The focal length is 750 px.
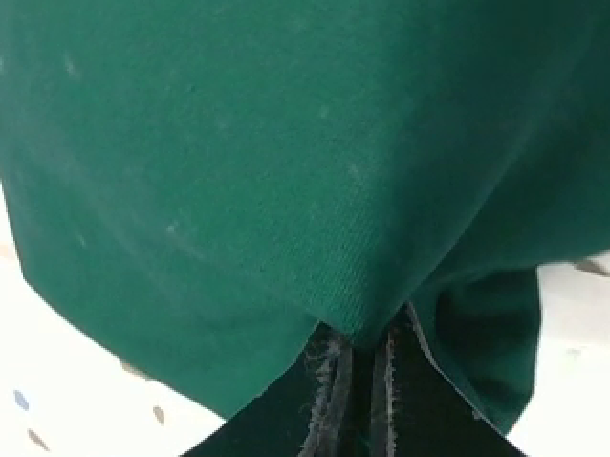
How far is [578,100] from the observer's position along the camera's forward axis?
13.5 cm

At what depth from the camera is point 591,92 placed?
135mm

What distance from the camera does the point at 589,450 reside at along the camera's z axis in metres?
0.227

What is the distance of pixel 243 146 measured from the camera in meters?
0.129

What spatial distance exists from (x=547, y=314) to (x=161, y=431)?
19.5cm

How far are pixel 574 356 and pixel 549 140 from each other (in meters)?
0.099

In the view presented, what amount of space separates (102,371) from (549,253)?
0.233 m

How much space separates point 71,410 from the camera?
37.1 cm

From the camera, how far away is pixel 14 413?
1.314ft

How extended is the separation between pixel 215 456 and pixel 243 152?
0.203 feet

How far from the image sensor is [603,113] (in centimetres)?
13.9

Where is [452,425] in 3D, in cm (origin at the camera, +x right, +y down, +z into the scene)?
(1.7, 2.3, 8.5)

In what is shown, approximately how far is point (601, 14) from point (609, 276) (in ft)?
0.303

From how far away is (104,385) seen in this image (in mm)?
346

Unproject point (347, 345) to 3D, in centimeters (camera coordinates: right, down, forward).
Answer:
(0.7, 1.8, 11.8)

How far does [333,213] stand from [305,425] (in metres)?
0.038

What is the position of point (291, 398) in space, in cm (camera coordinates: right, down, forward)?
(-0.1, 2.1, 9.7)

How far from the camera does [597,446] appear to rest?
224mm
